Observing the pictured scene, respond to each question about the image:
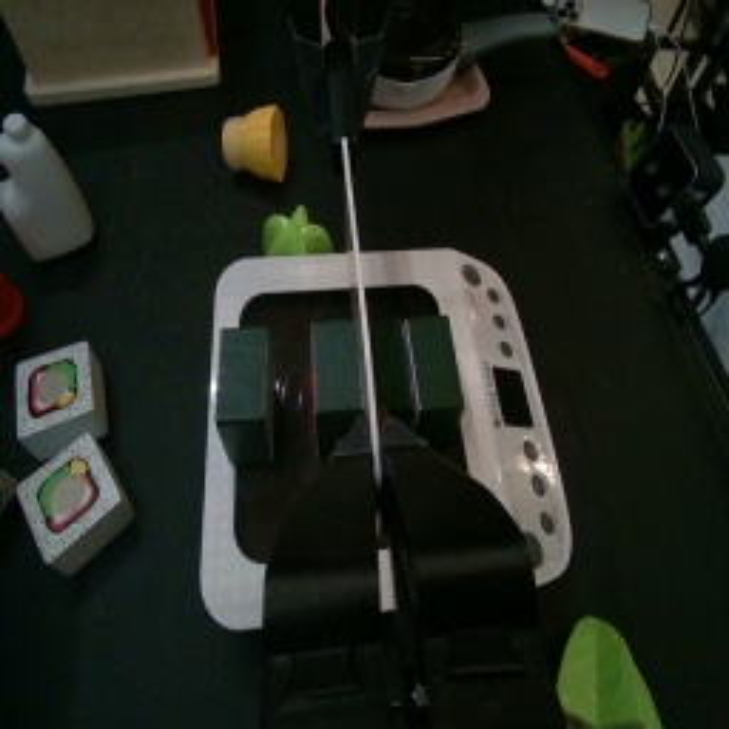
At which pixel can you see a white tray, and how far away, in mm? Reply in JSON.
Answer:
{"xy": [499, 343], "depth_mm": 271}

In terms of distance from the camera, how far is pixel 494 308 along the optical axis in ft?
0.931

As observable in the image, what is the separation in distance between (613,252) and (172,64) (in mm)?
396

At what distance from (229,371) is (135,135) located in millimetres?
257

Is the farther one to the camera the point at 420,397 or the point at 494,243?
the point at 494,243

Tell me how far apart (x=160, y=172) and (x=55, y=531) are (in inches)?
8.93

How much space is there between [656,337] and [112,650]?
364 mm

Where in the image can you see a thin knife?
[348, 200]

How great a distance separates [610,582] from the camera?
241 millimetres

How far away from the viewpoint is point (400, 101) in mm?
396

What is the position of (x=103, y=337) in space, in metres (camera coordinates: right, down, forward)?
(-0.170, -0.015, 0.288)

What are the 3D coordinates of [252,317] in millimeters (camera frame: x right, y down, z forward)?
(-68, -23, 268)

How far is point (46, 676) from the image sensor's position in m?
0.207

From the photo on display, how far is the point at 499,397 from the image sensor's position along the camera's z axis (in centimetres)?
25.2

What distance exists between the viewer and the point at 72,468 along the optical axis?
0.228m

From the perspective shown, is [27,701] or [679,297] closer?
[27,701]

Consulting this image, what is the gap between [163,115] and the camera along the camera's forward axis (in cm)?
38.5

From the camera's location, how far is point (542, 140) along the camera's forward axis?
0.406 meters

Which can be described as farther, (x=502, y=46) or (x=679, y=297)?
(x=502, y=46)
